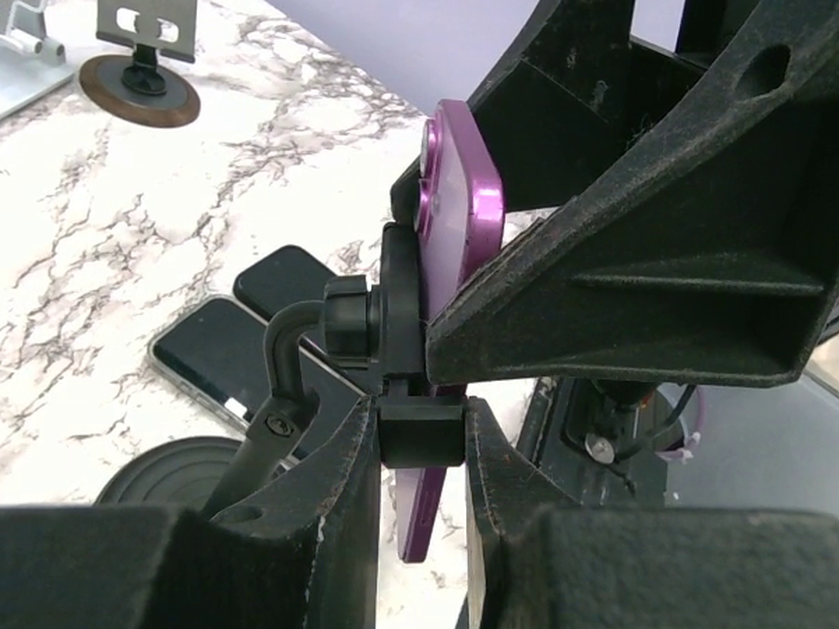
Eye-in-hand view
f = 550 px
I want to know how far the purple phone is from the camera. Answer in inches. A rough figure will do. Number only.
5
